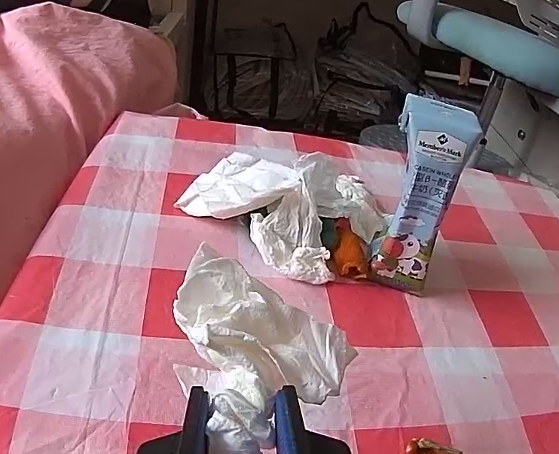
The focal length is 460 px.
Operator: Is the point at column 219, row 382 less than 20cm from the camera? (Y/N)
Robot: Y
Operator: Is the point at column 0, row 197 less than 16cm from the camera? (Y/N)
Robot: N
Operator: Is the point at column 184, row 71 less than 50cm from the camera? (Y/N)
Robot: N
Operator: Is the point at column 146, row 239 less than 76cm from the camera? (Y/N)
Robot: Y
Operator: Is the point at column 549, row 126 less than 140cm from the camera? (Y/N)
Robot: Y
